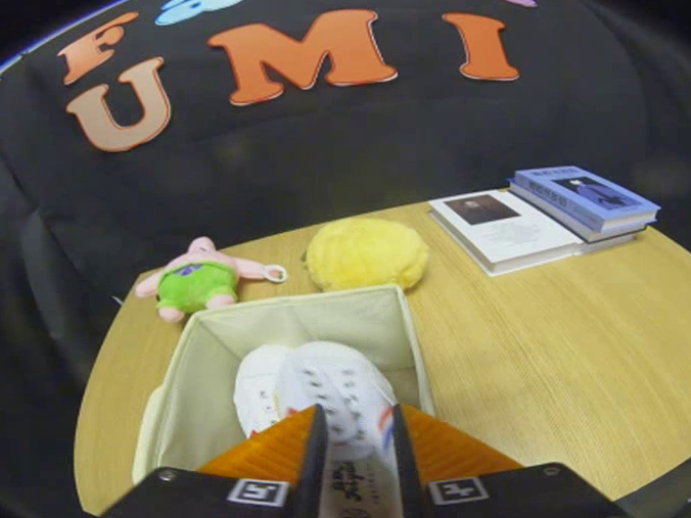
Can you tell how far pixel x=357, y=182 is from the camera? 32 in.
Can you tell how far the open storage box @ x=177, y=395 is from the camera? 9 in.
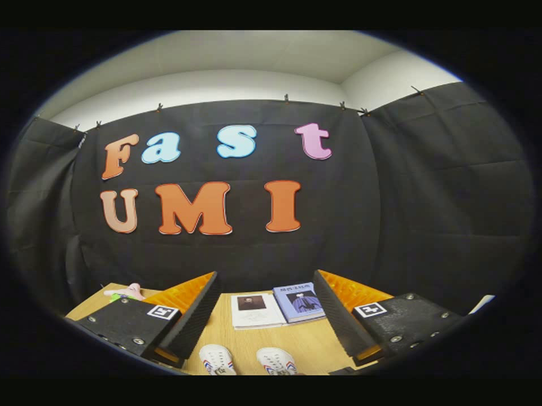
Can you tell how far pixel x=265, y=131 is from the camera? 37 in.
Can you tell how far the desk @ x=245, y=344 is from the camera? 17 in.
